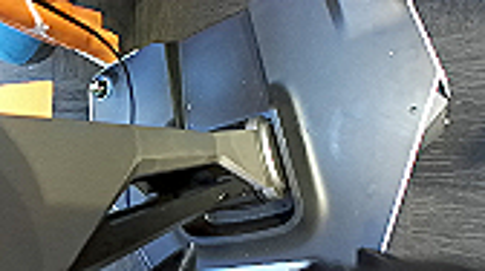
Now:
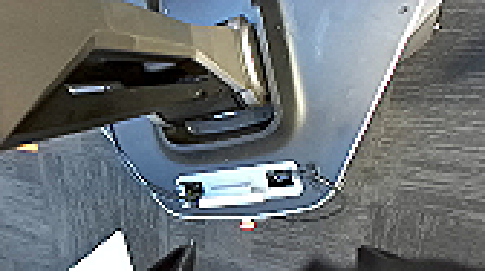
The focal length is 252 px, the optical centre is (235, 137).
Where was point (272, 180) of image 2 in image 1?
out of view
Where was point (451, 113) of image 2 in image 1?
[481, 200]
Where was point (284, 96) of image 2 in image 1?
[304, 189]
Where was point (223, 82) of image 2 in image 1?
[245, 181]
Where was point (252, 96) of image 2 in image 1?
[272, 191]
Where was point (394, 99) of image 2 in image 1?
[416, 185]
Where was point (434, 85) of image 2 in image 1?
[457, 171]
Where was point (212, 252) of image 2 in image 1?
out of view
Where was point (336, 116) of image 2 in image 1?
[360, 211]
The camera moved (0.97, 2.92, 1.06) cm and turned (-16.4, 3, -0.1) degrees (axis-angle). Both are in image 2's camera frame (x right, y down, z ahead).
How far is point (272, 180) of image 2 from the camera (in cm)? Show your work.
In image 1: out of view, so can't triangulate
Estimated depth ≈ 40.7 cm
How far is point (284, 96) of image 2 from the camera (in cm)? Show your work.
In image 1: (304, 189)
Lens distortion: small
With the camera's turn undone = (304, 189) rotated by (16.4, -3, 0.1) degrees = (289, 116)
Shift in y = 116 − 96 = 20 px
Pixels from centre = 116 − 137 = -21 px
Depth = (focal length × move down − pixels from centre × move ahead) ÷ shift = (252 × 2.92 − (-21) × 1.06) ÷ 20 = (735.84 − (-22.26)) ÷ 20 = 758.1 ÷ 20 = 37.9 cm
